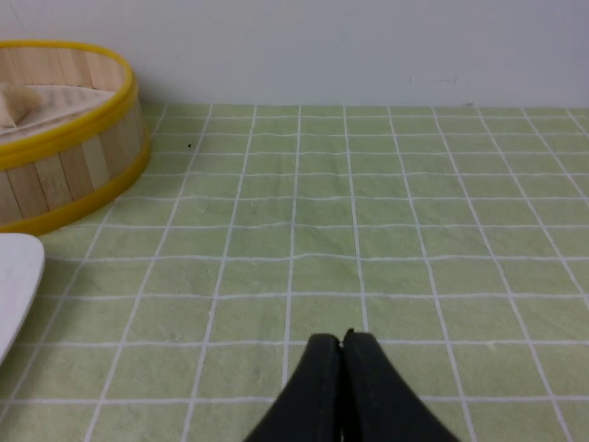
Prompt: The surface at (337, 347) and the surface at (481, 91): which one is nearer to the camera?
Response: The surface at (337, 347).

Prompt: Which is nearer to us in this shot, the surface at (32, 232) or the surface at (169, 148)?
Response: The surface at (32, 232).

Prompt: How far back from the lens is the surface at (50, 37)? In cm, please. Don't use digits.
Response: Fifty-nine centimetres.

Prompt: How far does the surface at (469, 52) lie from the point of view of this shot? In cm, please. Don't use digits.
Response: Fifty-seven centimetres.

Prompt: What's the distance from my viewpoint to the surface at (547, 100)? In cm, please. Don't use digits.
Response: Fifty-nine centimetres.

